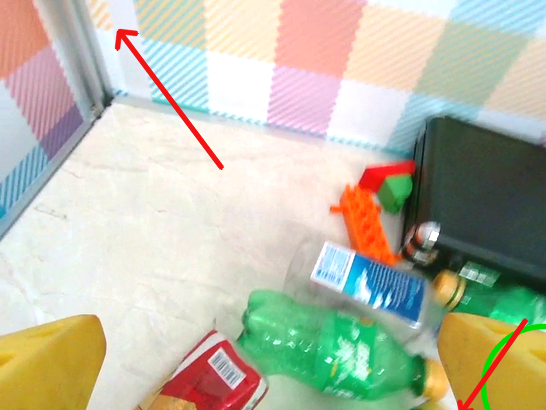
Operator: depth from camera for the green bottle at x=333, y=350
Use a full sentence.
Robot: The green bottle at x=333, y=350 lies at roughly 23.5 centimeters from the camera.
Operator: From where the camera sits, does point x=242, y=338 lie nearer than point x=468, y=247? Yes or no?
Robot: Yes
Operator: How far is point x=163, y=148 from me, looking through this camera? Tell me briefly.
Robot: By my estimate, point x=163, y=148 is 41.9 centimeters from the camera.
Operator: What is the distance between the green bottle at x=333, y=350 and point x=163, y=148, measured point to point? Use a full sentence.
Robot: The estimated distance from point x=163, y=148 to the green bottle at x=333, y=350 is 30.9 centimeters.
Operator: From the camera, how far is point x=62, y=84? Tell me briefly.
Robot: Point x=62, y=84 appears at a camera distance of 44.1 centimeters.
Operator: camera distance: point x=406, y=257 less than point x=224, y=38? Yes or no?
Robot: Yes
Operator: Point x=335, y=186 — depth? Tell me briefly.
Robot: The distance from the camera to point x=335, y=186 is 41.0 centimeters.
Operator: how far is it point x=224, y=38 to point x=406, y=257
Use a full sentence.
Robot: A straight line from point x=224, y=38 to point x=406, y=257 would be 32.7 centimeters long.
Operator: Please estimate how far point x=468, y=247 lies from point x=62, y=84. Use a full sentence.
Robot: Measured point to point, point x=468, y=247 and point x=62, y=84 are 51.5 centimeters apart.
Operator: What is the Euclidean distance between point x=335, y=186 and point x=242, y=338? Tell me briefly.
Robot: The distance of point x=335, y=186 from point x=242, y=338 is about 22.4 centimeters.
